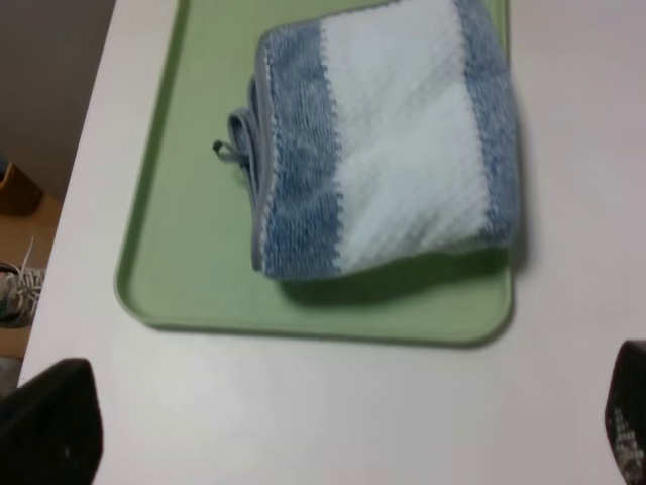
> Pixel column 375, row 306 or the shoe at column 15, row 293, farther from camera?
A. pixel column 375, row 306
B. the shoe at column 15, row 293
B. the shoe at column 15, row 293
> Who's farther from the camera here, pixel column 565, row 321 or pixel column 122, row 42?
A. pixel column 565, row 321
B. pixel column 122, row 42
B. pixel column 122, row 42
> Would pixel column 565, row 327 be farther from the viewpoint than pixel column 106, row 252?
A. No
B. Yes
A. No
> how far pixel column 565, row 327 from the shoe at column 15, row 293
A. 0.31 metres
B. 0.91 metres
C. 0.53 metres
B. 0.91 metres
